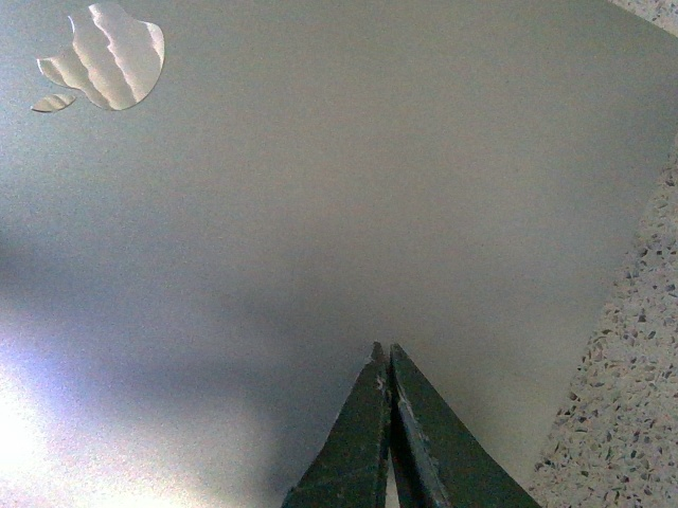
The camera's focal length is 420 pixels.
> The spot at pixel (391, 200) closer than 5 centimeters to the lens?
No
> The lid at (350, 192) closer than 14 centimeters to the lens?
Yes
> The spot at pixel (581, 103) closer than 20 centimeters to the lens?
Yes
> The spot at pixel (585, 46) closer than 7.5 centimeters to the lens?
No
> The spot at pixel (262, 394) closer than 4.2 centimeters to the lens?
No
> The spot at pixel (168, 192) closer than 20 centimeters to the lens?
Yes
